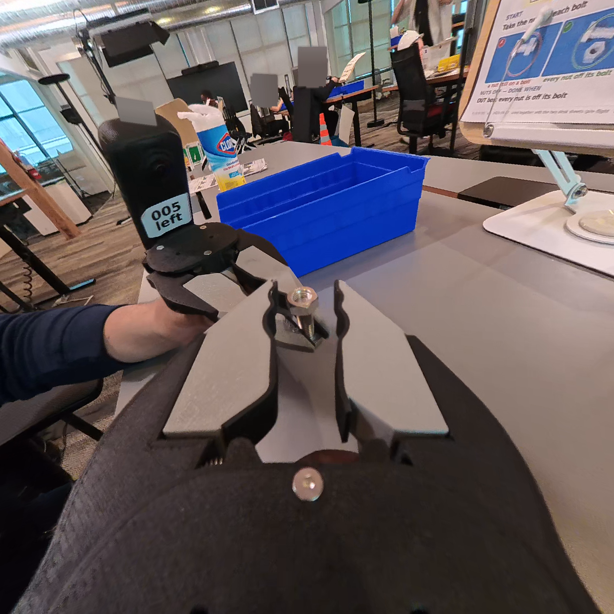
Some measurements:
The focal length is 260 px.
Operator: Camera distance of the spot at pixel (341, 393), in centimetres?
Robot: 7.2 centimeters
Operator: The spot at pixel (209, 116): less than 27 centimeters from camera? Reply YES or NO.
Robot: NO
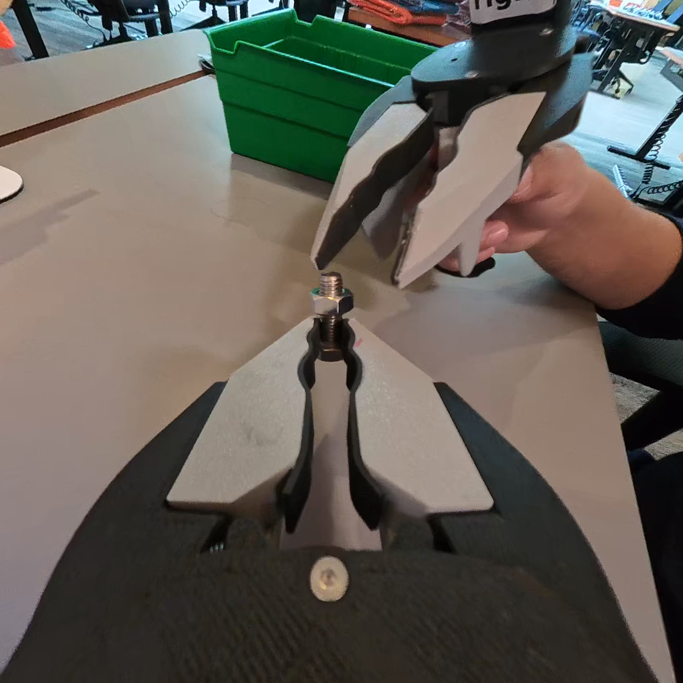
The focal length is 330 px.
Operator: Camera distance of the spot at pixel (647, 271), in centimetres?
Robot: 27.6 centimeters
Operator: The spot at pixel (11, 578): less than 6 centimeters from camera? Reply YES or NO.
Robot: NO
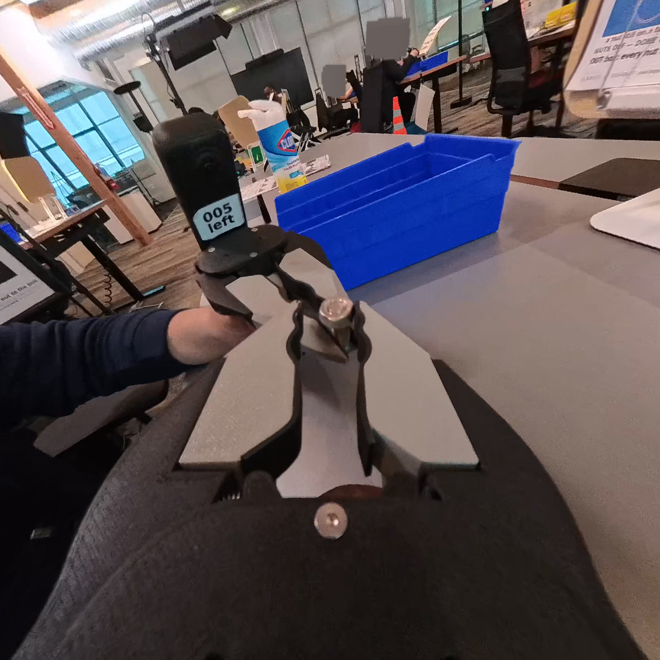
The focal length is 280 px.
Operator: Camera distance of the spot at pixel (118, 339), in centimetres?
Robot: 33.2 centimeters
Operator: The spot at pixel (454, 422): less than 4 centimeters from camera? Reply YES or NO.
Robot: NO
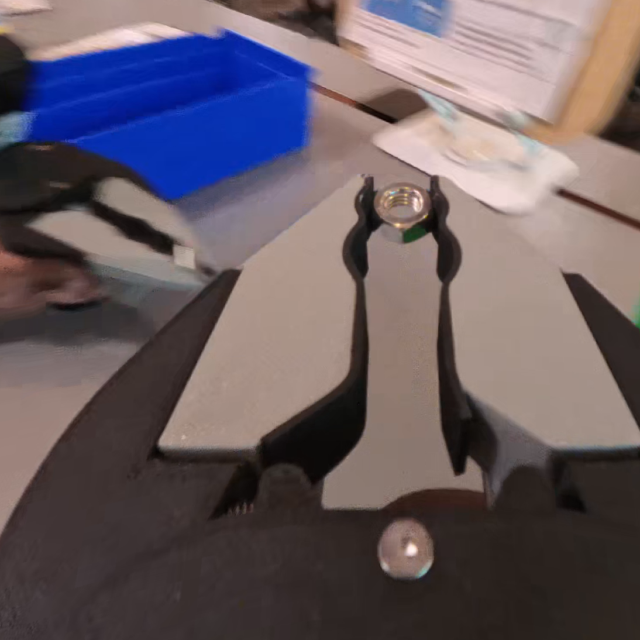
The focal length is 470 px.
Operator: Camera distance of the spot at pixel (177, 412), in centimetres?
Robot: 7.6 centimeters
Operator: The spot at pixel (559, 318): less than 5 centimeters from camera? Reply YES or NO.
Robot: NO
